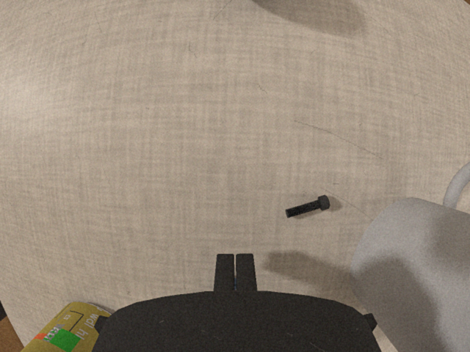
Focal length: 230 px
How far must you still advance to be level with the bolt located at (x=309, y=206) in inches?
0.6 in
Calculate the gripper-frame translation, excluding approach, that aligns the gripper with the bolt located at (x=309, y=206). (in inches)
1.5 in to the right and 0.8 in up
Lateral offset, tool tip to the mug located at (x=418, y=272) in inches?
3.0 in to the right
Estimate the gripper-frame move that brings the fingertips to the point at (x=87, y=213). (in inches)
3.5 in to the left, 0.5 in up and 0.8 in forward
